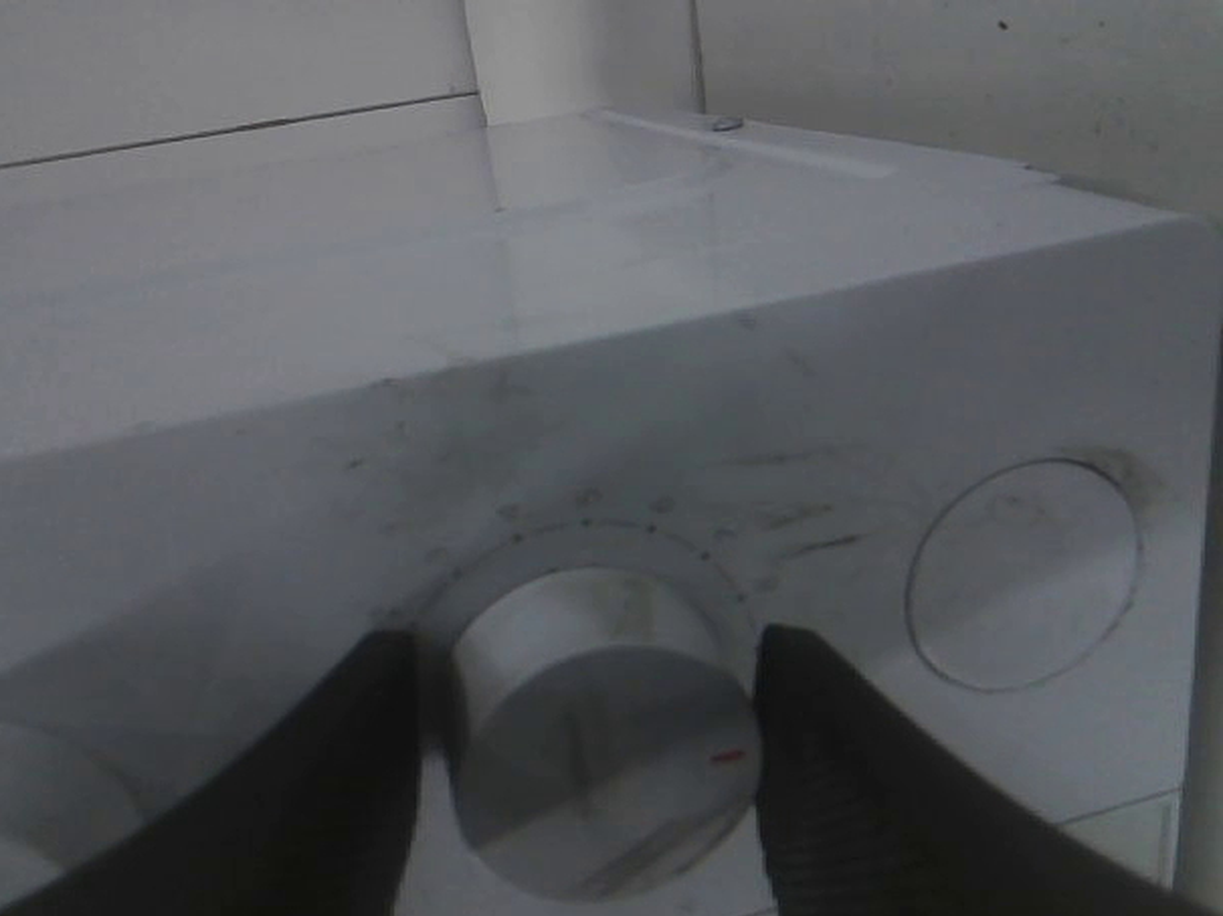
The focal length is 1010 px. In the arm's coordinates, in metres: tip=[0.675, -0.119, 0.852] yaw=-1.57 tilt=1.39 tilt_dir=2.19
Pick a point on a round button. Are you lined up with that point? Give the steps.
Round button: at (1021, 579)
Where the gripper would land if it went straight down: (578, 708)
Gap right in the image ≈ -0.008 m (measured parallel to the ground, though from here the point appears right of the landing spot)
Gap up in the image ≈ -0.007 m (measured parallel to the ground, though from here the point appears above the landing spot)
Image right, in the arm's axes = (cos(yaw), sin(yaw)) = (cos(-1.57), sin(-1.57)) = (0.001, -1.000)
Image up, in the arm's axes = (-sin(yaw), cos(yaw)) = (1.000, 0.001)
Move = gap right × image right + gap up × image up = -0.008 × (0.001, -1.000) + (-0.007) × (1.000, 0.001) = (-0.007, 0.008) m
Goal = tip + move = (0.675, -0.119) + (-0.007, 0.008) = (0.668, -0.111) m
Distance to move = √((-0.007)² + 0.008²) = 0.011 m
Lined up (within 0.02 m)? 0.011 < 0.02, so yes
